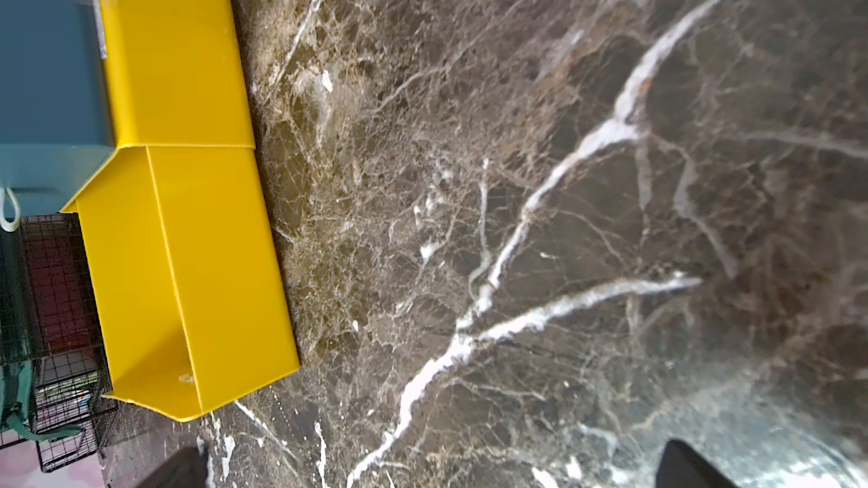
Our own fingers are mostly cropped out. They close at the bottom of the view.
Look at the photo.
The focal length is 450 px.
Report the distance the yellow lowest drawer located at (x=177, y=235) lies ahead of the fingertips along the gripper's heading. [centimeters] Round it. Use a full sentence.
The yellow lowest drawer located at (x=177, y=235) lies ahead of the gripper tips, along the gripper axis, by 14 centimeters.
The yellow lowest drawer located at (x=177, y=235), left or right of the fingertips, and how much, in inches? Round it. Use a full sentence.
The left/right displacement of the yellow lowest drawer located at (x=177, y=235) relative to the tool tip is 5 inches to the left.
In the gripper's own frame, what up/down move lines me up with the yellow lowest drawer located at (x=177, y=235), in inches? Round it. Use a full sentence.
In the gripper frame, the vertical correction needed to align with the yellow lowest drawer located at (x=177, y=235) is 1 inch down.
